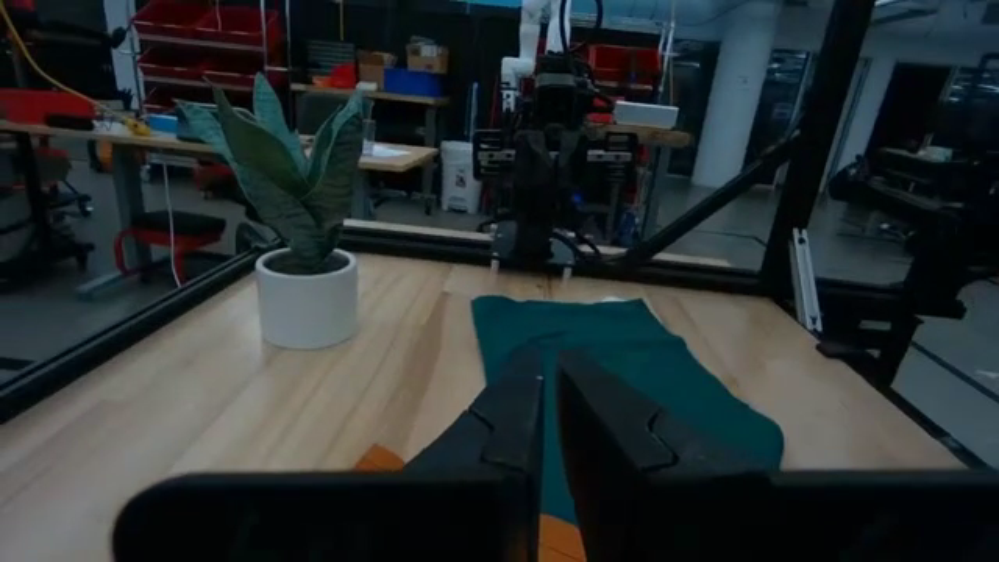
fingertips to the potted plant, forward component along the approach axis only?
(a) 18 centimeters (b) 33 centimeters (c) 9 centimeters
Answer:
(b)
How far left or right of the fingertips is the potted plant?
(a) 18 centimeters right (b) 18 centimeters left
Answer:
(b)
